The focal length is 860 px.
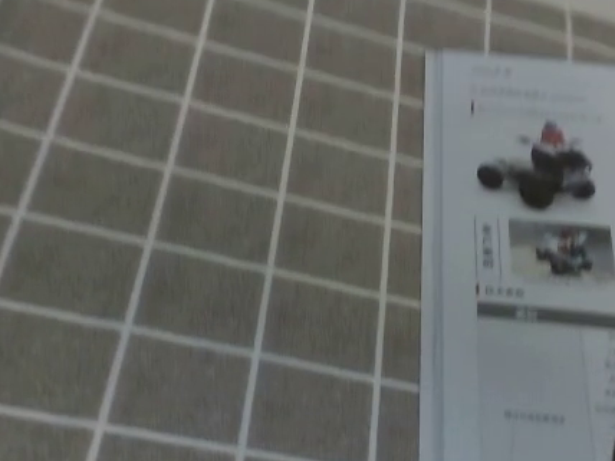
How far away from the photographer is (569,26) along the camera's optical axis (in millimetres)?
501

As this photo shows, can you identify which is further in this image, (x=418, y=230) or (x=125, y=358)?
(x=418, y=230)

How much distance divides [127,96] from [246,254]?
92mm

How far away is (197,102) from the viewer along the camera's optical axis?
1.299 feet

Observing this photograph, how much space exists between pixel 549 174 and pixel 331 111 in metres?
0.109

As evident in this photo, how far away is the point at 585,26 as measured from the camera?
504 millimetres

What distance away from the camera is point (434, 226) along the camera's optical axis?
39.1 cm

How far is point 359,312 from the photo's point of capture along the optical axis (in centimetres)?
35.5

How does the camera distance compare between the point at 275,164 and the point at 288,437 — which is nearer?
the point at 288,437

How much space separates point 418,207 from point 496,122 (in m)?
0.071

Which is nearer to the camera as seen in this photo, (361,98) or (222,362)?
(222,362)

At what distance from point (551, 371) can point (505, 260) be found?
5.6cm

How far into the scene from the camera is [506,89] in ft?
1.470

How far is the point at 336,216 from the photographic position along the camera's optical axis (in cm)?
38.1

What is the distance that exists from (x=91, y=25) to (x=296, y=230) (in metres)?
0.136

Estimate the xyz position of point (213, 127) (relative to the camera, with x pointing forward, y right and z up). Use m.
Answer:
(0.390, -0.042, 0.046)

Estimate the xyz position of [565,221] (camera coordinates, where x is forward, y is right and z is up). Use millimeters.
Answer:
(397, 119, 4)

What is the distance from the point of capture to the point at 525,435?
33.4 centimetres

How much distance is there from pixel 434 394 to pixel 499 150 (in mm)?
138

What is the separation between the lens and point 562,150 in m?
0.425

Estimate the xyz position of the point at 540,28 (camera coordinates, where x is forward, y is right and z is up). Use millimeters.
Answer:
(493, 132, 114)
